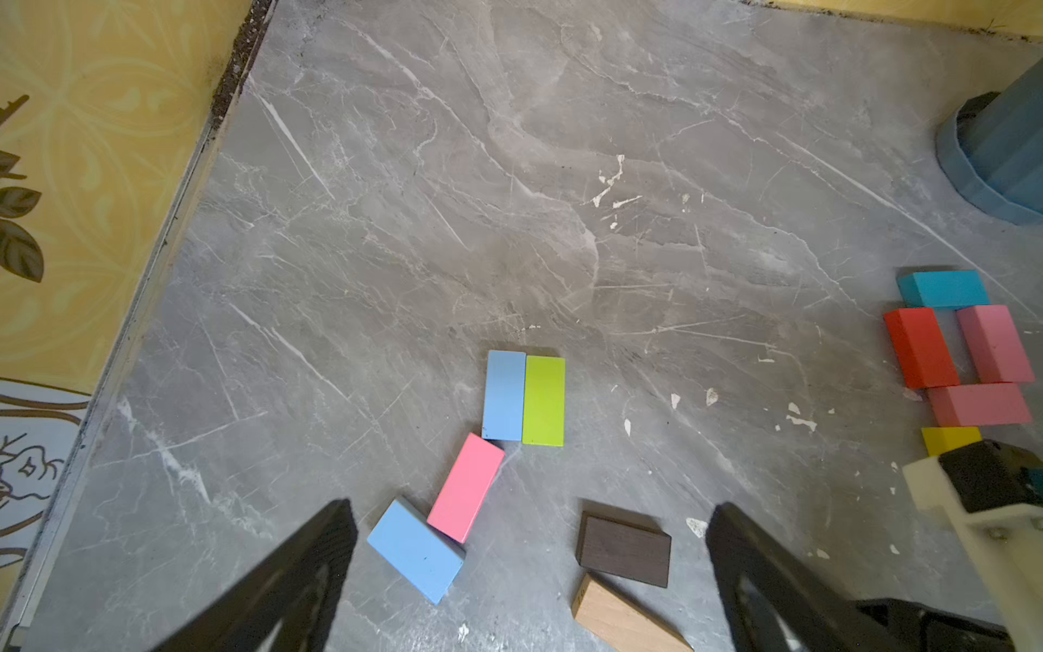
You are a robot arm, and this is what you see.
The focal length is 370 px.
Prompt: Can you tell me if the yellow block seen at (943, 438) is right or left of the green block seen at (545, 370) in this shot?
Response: Right.

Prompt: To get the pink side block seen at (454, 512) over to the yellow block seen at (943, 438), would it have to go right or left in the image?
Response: Right.

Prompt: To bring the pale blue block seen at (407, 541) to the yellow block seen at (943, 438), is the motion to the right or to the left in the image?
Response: Right.

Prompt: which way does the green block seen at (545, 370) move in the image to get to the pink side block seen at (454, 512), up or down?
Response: Down.

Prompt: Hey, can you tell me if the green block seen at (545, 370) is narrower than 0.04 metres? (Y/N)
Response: Y.

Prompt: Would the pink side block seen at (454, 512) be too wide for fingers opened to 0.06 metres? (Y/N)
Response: N.

